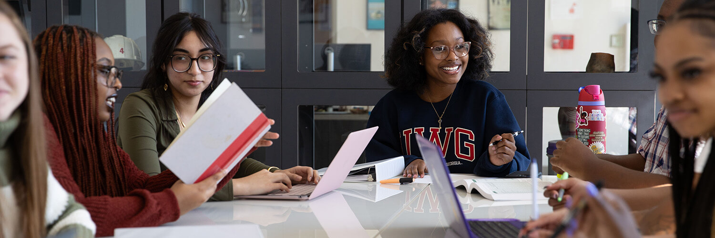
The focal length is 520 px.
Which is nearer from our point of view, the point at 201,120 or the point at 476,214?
the point at 201,120

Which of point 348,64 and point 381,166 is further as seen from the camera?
point 348,64

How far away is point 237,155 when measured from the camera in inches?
43.8

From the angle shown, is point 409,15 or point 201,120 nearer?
point 201,120

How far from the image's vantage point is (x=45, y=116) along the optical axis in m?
0.93

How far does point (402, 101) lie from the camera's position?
222 centimetres

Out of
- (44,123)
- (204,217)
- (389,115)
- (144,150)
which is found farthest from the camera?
(389,115)

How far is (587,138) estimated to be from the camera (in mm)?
1712

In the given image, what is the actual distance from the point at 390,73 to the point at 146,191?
1.48 meters

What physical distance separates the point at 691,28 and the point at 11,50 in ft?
2.87

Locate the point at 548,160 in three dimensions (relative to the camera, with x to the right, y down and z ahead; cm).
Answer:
(108, 23, 294)

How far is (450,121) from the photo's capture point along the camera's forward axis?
6.95 ft

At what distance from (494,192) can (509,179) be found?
0.75ft

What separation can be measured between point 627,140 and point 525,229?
2425 mm

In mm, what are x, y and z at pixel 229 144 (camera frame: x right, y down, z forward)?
(-257, 52, 1039)

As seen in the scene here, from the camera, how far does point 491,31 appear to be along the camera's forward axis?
110 inches

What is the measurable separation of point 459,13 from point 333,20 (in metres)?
0.90

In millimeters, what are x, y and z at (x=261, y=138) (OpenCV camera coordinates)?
(-219, 44, 1188)

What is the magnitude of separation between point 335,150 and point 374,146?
1002mm

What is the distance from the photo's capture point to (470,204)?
51.4 inches

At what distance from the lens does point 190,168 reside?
1.05 m

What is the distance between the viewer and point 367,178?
170cm

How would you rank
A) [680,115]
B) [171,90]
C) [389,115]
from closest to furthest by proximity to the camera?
[680,115], [171,90], [389,115]
